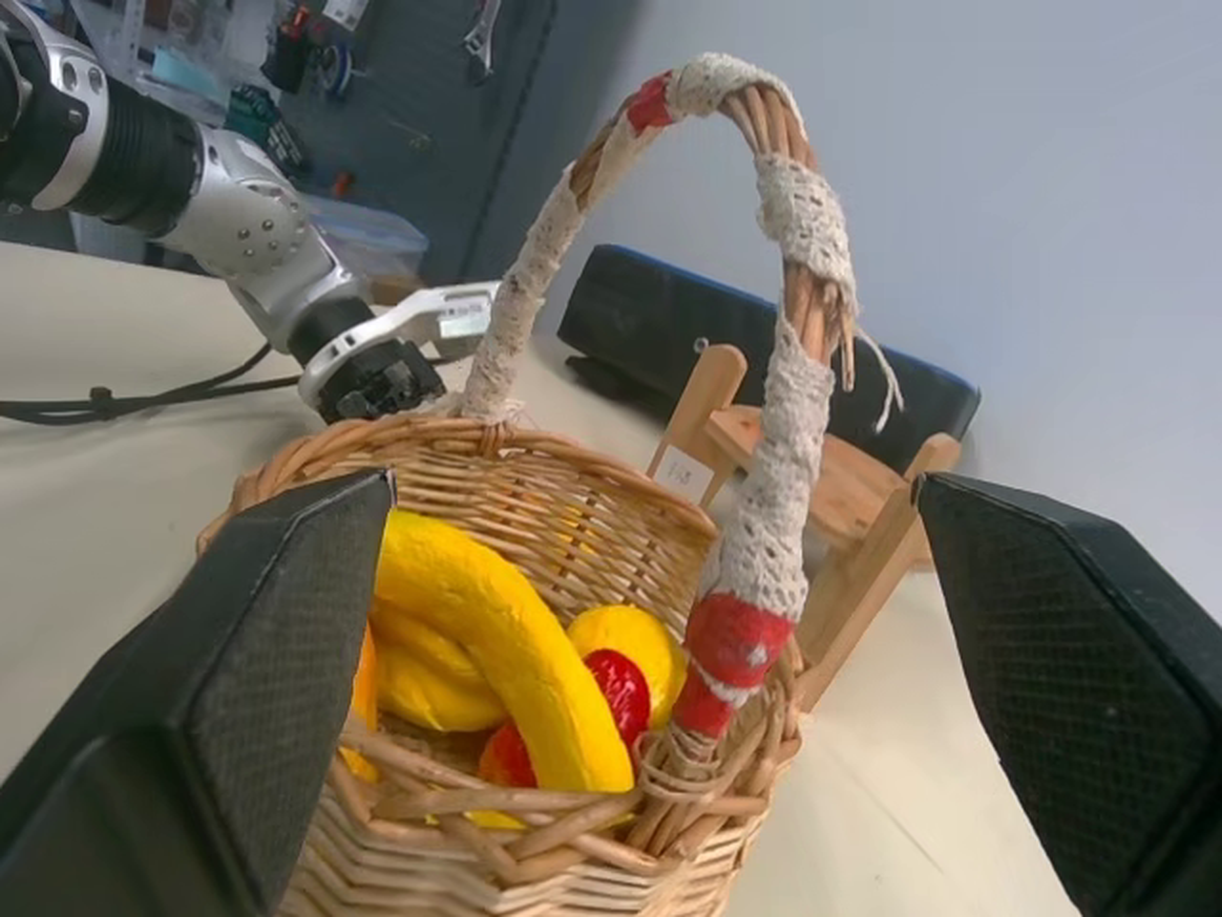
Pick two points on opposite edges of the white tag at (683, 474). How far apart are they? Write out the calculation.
True size: about 3.8 cm
Opposite edges: (660, 461), (707, 487)
Size in the image = sqrt((707 - 660)^2 + (487 - 461)^2) = 54 px
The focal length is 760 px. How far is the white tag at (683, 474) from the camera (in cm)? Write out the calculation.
Distance from the camera = focal length * true size / size in the image = 760 * 3.8 / 54 = 53.5 cm
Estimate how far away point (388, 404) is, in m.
0.368
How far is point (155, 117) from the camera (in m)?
0.307
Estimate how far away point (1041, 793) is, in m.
0.072
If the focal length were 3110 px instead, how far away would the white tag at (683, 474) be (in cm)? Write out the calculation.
Distance from the camera = focal length * true size / size in the image = 3110 * 3.8 / 54 = 218.9 cm
